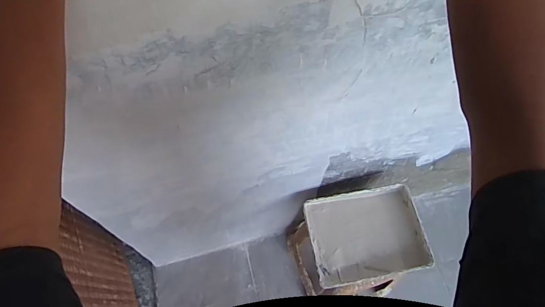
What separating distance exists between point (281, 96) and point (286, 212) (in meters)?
0.919

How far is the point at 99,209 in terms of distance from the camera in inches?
36.14

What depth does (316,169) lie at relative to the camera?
1.077 metres

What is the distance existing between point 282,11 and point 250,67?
0.119m

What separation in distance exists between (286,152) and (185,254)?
79.6 cm

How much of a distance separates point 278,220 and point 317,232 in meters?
0.450

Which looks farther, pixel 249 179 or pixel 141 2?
pixel 249 179

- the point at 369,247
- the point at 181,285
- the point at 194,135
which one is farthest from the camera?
the point at 181,285

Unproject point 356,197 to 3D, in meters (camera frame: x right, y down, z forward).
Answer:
(0.275, 0.145, 1.174)

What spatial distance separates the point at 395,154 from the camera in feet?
3.621

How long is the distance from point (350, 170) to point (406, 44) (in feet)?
1.875

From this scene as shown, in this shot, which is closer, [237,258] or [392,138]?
[392,138]

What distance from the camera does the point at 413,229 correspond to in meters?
1.126

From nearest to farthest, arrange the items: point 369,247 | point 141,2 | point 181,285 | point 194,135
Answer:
point 141,2
point 194,135
point 369,247
point 181,285

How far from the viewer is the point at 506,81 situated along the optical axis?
0.280 metres

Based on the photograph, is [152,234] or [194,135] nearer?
[194,135]

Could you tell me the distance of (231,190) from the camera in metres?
1.046

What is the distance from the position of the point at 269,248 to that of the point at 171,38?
121.2 centimetres

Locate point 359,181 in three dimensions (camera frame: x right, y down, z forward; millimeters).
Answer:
(305, 98, 1257)

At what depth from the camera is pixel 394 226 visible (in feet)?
3.749

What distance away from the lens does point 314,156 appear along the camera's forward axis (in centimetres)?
100.2

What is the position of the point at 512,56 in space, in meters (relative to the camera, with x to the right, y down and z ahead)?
(0.182, -0.074, 0.273)

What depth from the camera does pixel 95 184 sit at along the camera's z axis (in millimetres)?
803
